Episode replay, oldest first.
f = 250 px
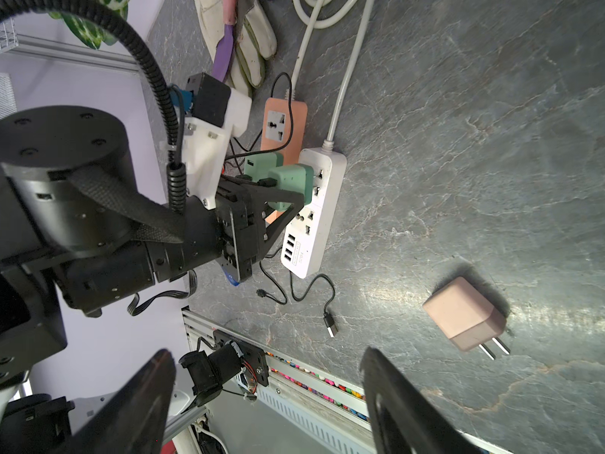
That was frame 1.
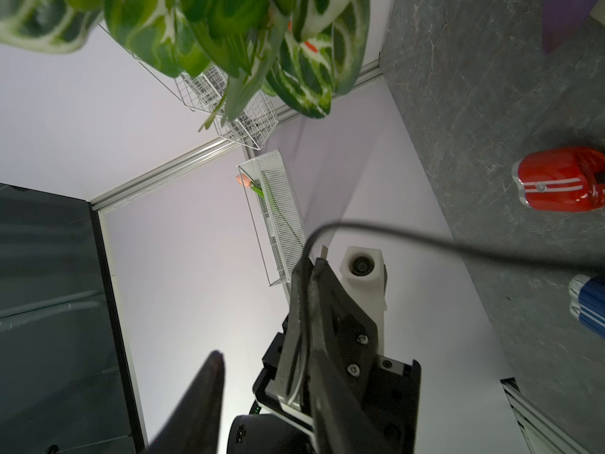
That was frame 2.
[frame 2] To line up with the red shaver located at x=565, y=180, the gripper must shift right.
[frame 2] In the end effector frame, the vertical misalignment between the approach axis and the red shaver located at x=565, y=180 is 0.02 meters up.
